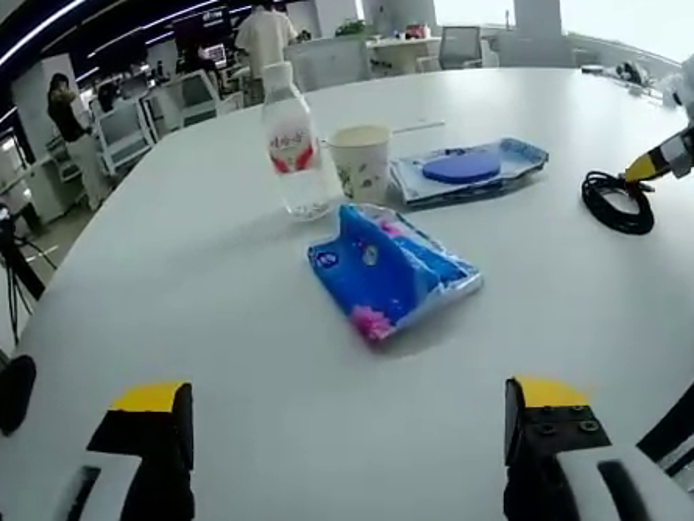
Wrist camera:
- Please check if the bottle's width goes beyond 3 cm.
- Yes.
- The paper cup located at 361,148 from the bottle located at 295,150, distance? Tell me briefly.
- I'd say 6.7 cm.
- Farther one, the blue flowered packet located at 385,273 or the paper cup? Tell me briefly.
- That's the paper cup.
